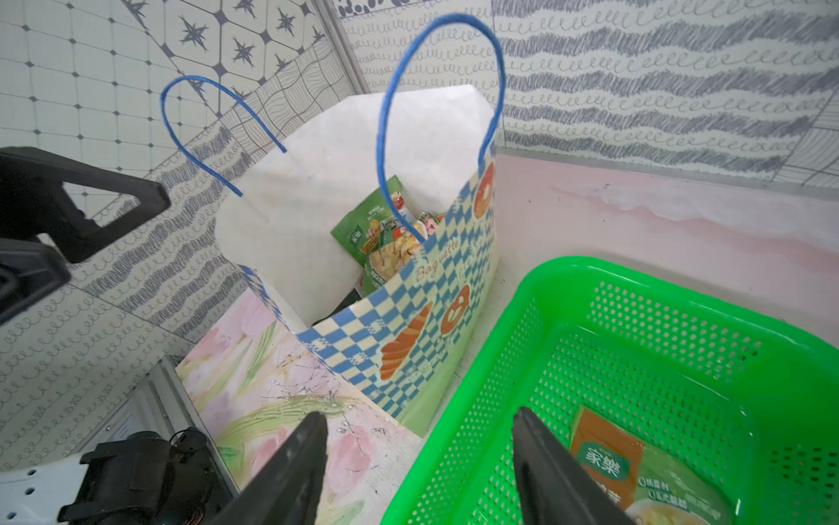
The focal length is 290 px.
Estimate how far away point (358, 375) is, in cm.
22.4
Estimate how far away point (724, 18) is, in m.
0.342
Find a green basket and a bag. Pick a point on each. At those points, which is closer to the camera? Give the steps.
Green basket: pixel (706, 376), depth ~ 30.5 cm
Bag: pixel (391, 343), depth ~ 21.8 cm
Depths: 21.8 < 30.5
Answer: bag
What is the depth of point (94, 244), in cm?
18.9
